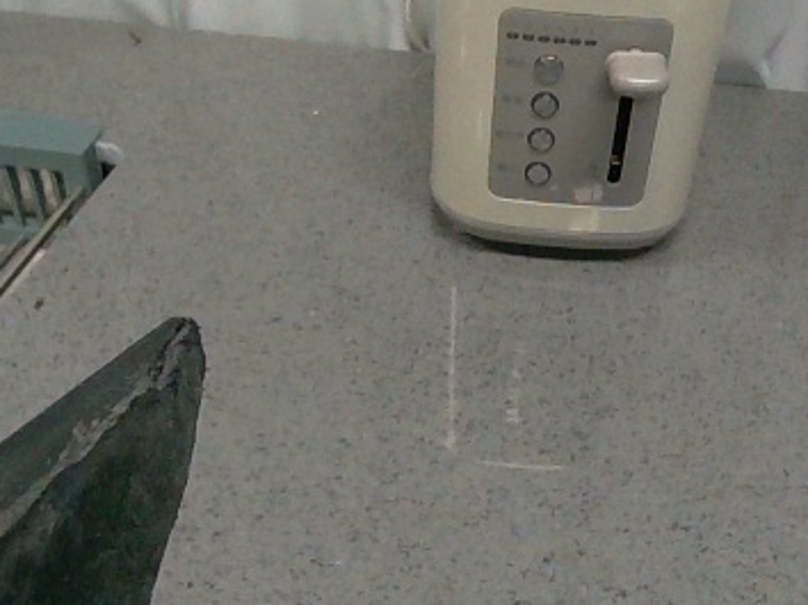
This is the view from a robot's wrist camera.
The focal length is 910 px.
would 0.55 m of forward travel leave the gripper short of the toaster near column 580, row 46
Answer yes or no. No
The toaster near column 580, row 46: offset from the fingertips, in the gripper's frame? Go 0.035 m to the right, 0.095 m down and 0.334 m forward.
